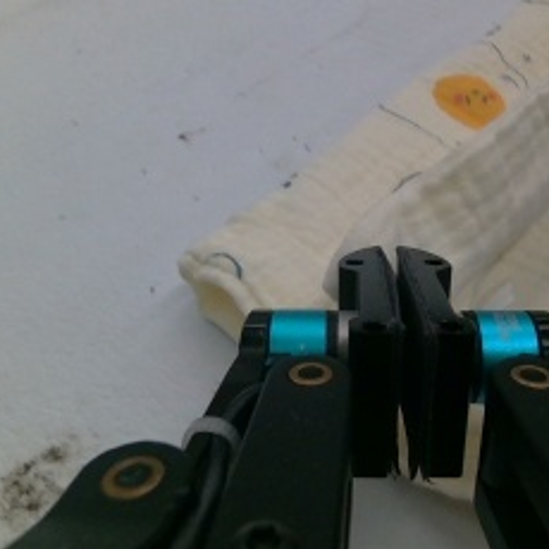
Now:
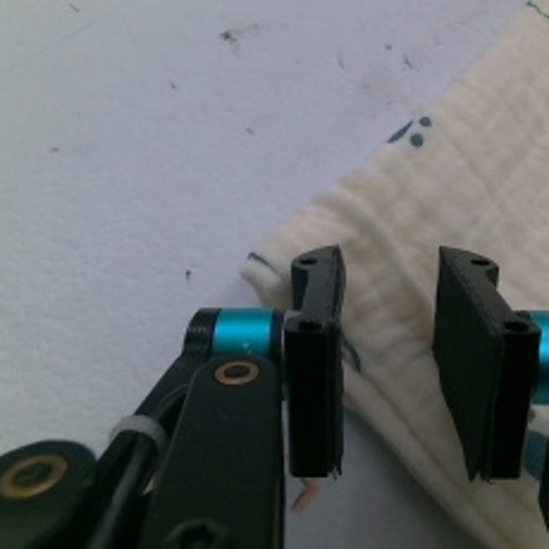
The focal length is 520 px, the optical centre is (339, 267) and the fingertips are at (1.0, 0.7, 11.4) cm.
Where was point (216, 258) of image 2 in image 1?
[171, 279]
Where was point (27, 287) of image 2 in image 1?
[43, 303]
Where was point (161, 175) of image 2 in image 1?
[135, 230]
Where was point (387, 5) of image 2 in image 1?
[295, 110]
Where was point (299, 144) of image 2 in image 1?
[230, 205]
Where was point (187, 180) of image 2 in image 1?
[153, 232]
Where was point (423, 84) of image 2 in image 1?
[317, 162]
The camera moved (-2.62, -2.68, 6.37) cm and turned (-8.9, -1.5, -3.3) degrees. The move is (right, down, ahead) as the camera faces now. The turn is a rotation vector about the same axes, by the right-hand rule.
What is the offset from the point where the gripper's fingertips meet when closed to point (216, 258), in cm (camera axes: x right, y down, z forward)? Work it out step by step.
Same point in image 1: (171, 279)
Lens distortion: small
Without the rotation = (171, 279) rotated by (8.9, 1.5, 3.3) degrees = (186, 189)
Parallax in y = 189 - 258 = -69 px
Pixels from centre = 189 - 267 = -78 px
Depth = (focal length · move down - pixels from centre · move ahead) / parallax = (520 · (-2.68) - (-78) · 6.37) / (-69) = (-1393.6 - (-496.86)) / (-69) = -896.74 / (-69) = 13.0 cm
Right of the camera = (x - centre x) · depth / focal length = (216 - 339) · 13.0 / 520 = -3.1 cm
Down from the camera = (y - centre y) · depth / focal length = (258 - 267) · 13.0 / 520 = -0.2 cm
Offset = (right, down, depth) - fingertips = (-3.1, -0.2, 13.0) - (1.0, 0.7, 11.4) = (-4.1, -0.9, 1.6) cm
Between the fingers? no
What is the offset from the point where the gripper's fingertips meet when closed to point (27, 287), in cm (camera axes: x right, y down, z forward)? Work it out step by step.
Same point in image 1: (43, 303)
Lens distortion: small
Without the rotation = (43, 303) rotated by (8.9, 1.5, 3.3) degrees = (60, 206)
Parallax in y = 206 - 287 = -81 px
Pixels from centre = 206 - 267 = -61 px
Depth = (focal length · move down - pixels from centre · move ahead) / parallax = (520 · (-2.68) - (-61) · 6.37) / (-81) = (-1393.6 - (-388.57)) / (-81) = -1005.03 / (-81) = 12.4 cm
Right of the camera = (x - centre x) · depth / focal length = (27 - 339) · 12.4 / 520 = -7.4 cm
Down from the camera = (y - centre y) · depth / focal length = (287 - 267) · 12.4 / 520 = 0.5 cm
Offset = (right, down, depth) - fingertips = (-7.4, 0.5, 12.4) - (1.0, 0.7, 11.4) = (-8.4, -0.2, 1.0) cm
Between the fingers? no
